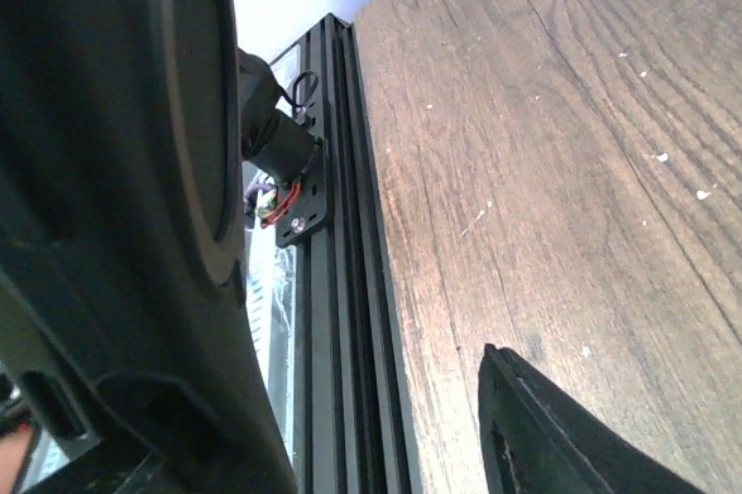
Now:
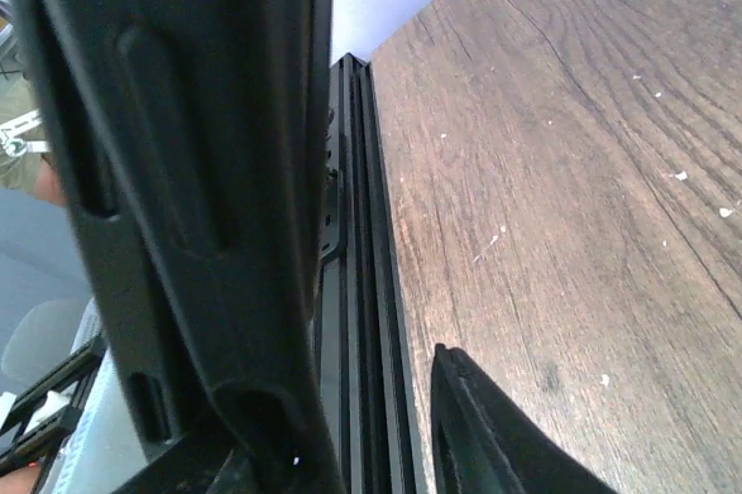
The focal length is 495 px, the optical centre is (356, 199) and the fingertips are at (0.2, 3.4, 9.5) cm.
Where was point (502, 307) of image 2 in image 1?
[488, 280]
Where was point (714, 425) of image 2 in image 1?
[682, 393]
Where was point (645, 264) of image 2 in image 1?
[625, 243]
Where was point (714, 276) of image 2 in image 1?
[689, 255]
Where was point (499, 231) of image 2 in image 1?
[486, 206]
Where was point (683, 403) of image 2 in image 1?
[655, 373]
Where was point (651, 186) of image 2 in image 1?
[633, 166]
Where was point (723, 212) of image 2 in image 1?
[700, 195]
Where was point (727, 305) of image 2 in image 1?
[699, 283]
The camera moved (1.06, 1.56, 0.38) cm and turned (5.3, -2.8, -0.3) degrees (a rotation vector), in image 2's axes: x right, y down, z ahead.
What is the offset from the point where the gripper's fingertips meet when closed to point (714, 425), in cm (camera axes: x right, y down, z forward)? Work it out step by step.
Same point in image 1: (682, 393)
Lens distortion: small
Corrected for the turn = (682, 393) rotated by (-5.3, 2.8, 0.3) degrees = (732, 458)
Parallax in y = 458 − 425 = 33 px
Pixels from centre = 458 − 199 = 259 px
Depth = (focal length × move down − pixels from centre × move ahead) ÷ parallax = (495 × 1.56 − 259 × 0.38) ÷ 33 = (772.2 − 98.42) ÷ 33 = 673.78 ÷ 33 = 20.4 cm
Right of the camera ≈ 15.0 cm
Down from the camera ≈ 9.4 cm
Offset = (right, down, depth) − fingertips = (15.0, 9.4, 20.4) − (0.2, 3.4, 9.5) = (14.8, 6.0, 10.9) cm
Between the fingers? no
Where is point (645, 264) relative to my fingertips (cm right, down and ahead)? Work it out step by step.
Same point in image 1: (625, 243)
Lens distortion: small
Corrected for the turn = (625, 243) rotated by (-5.3, 2.8, 0.3) degrees = (661, 293)
Parallax in y = 293 − 264 = 29 px
Pixels from centre = 293 − 199 = 94 px
Depth = (focal length × move down − pixels from centre × move ahead) ÷ parallax = (495 × 1.56 − 94 × 0.38) ÷ 29 = (772.2 − 35.72) ÷ 29 = 736.48 ÷ 29 = 25.4 cm
Right of the camera ≈ 15.0 cm
Down from the camera ≈ 3.4 cm
Offset = (right, down, depth) − fingertips = (15.0, 3.4, 25.4) − (0.2, 3.4, 9.5) = (14.8, 0.0, 15.9) cm
Between the fingers? no
